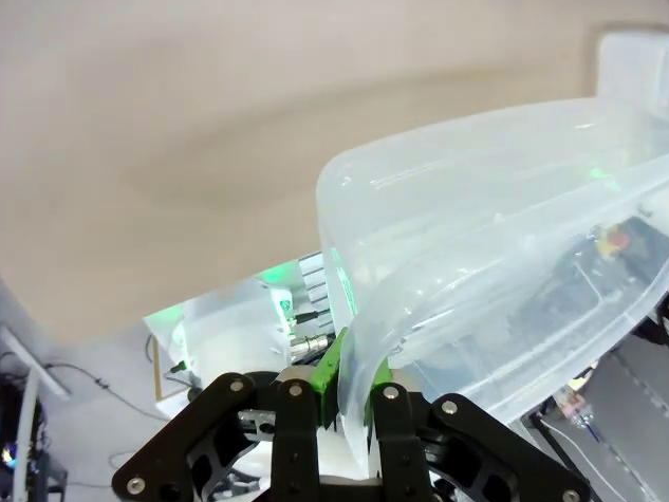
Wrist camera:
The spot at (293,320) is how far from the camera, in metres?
0.551
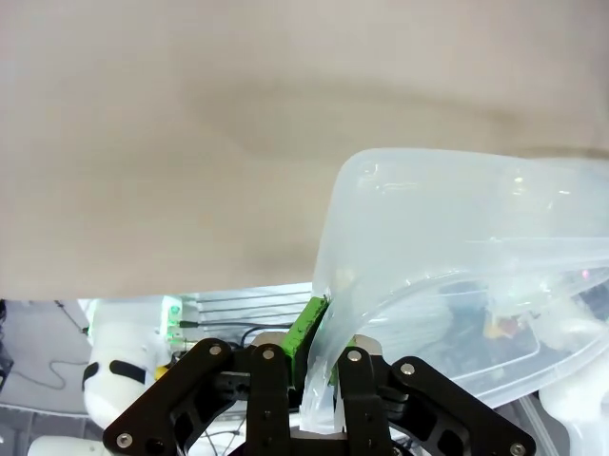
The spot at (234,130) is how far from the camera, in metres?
0.300
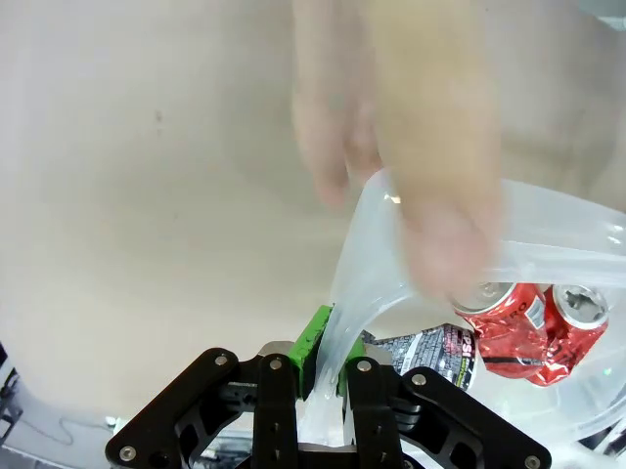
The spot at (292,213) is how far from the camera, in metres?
0.314
